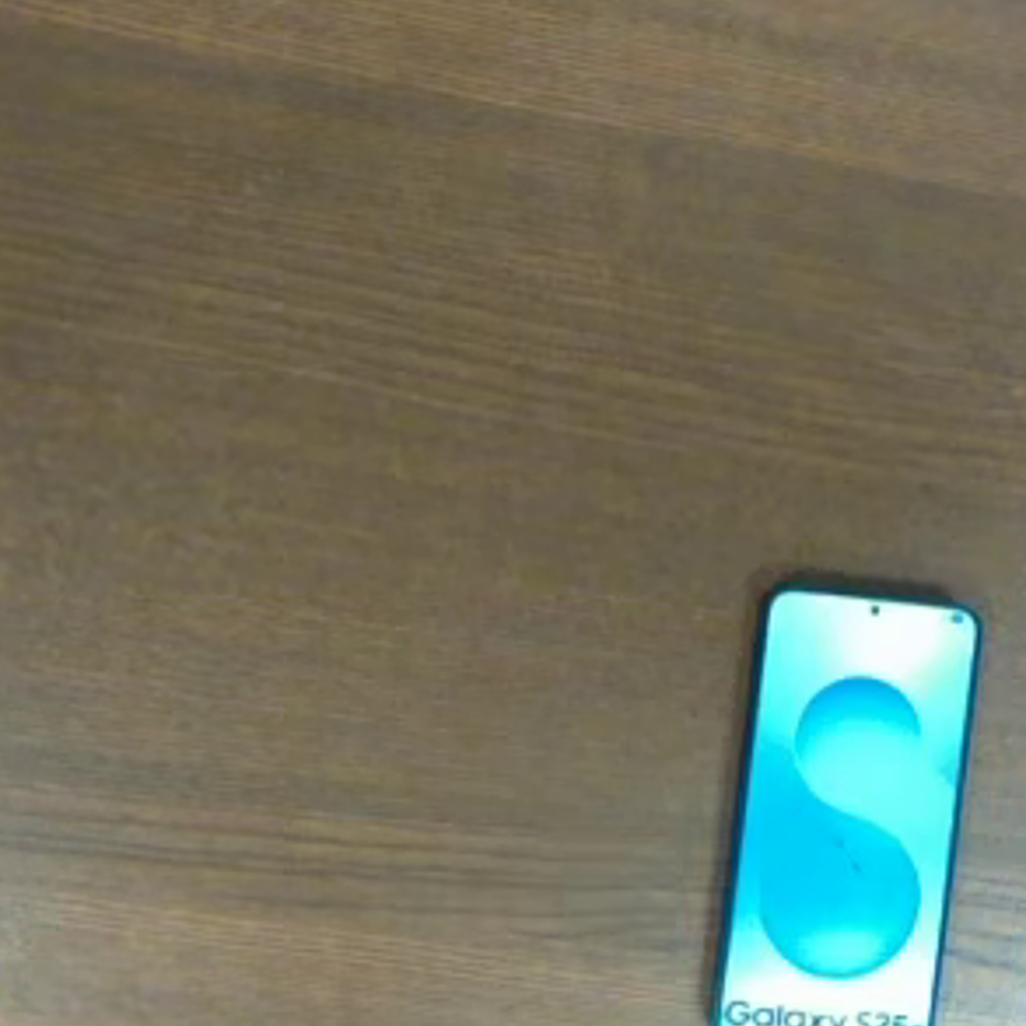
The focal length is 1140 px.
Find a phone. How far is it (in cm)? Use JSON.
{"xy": [863, 670], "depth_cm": 38.2}
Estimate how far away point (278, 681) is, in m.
0.376
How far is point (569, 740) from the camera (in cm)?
38.4
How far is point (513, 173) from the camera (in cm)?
38.0
